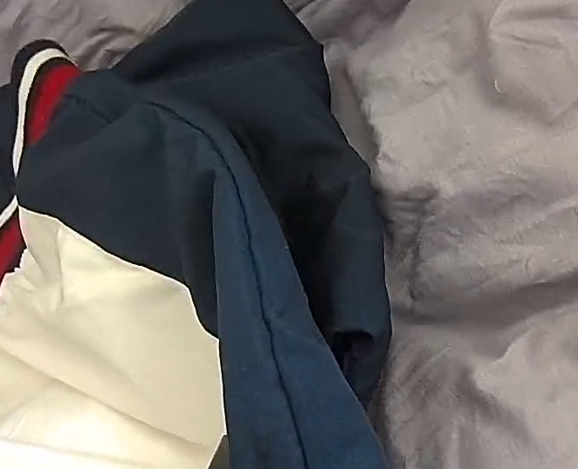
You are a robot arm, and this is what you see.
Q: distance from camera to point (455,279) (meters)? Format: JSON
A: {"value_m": 0.175}
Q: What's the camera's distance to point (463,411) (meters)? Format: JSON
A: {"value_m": 0.152}
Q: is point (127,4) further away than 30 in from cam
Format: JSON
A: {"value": false}
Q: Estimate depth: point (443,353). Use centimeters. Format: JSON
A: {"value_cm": 16.4}
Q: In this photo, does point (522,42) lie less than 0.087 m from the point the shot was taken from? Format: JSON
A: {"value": false}
